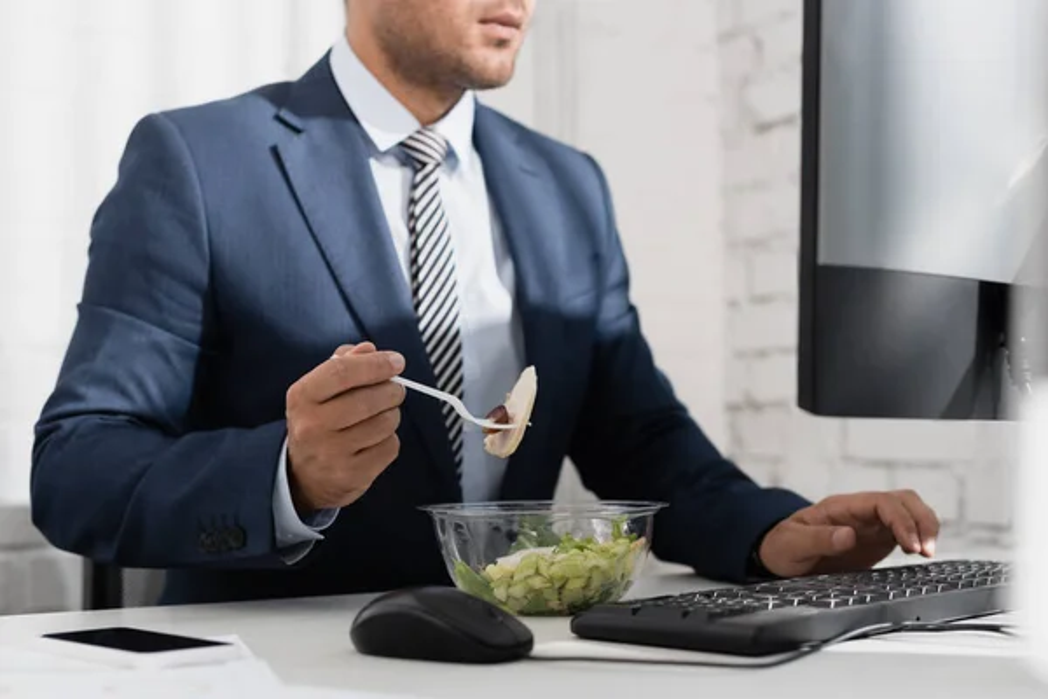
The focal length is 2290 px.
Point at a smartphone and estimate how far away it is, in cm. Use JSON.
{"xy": [137, 647], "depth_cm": 140.6}
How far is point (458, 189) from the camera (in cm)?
229.7
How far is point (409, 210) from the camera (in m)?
2.208
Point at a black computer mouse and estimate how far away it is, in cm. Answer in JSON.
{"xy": [439, 628], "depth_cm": 137.7}
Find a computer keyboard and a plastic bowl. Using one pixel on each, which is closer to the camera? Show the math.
Computer keyboard: at (802, 607), depth ≈ 144.9 cm
Plastic bowl: at (545, 551), depth ≈ 159.9 cm
Depths: 144.9 < 159.9
Closer to the camera: computer keyboard
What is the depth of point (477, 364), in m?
2.212
